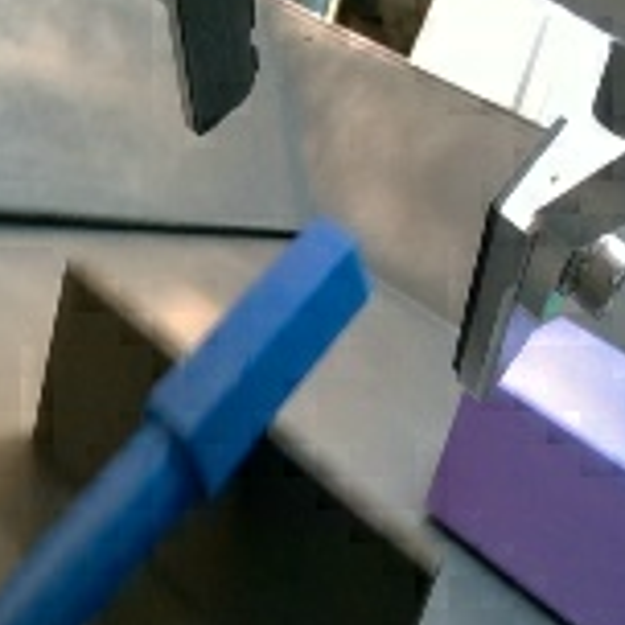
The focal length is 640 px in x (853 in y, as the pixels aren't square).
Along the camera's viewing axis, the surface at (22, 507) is 164 millimetres out.
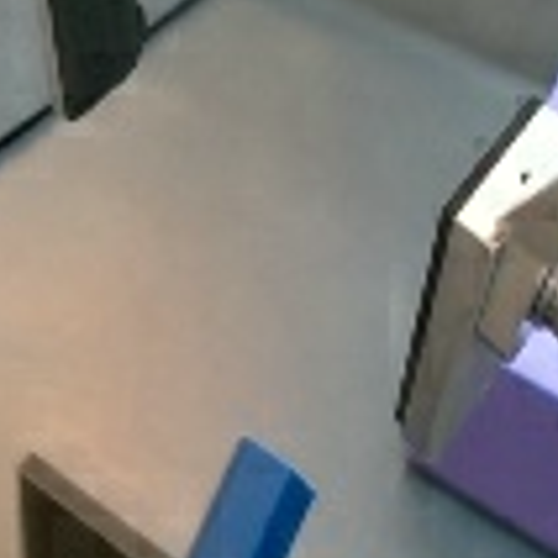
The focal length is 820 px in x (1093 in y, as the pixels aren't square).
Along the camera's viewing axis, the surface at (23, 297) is 349 millimetres out.
